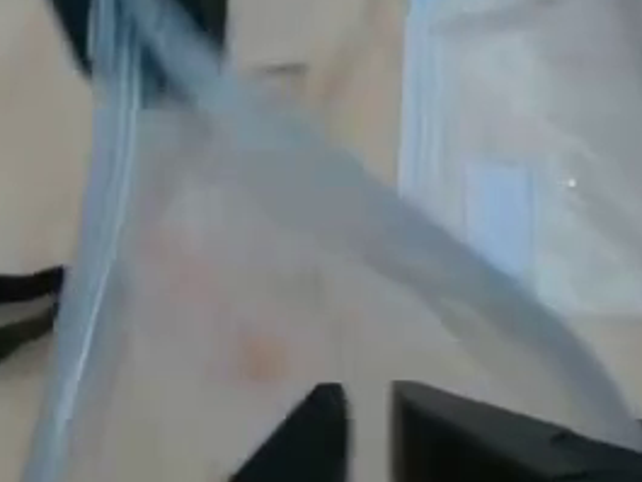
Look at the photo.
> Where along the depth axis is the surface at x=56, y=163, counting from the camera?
Estimated at 30.6 centimetres.
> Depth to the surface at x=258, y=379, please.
It's 25.7 centimetres away.
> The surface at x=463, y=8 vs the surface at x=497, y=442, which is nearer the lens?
The nearer one is the surface at x=497, y=442.
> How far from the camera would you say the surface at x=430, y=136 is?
Looks like 29.8 centimetres.
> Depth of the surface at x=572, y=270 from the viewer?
Maybe 26.7 centimetres.
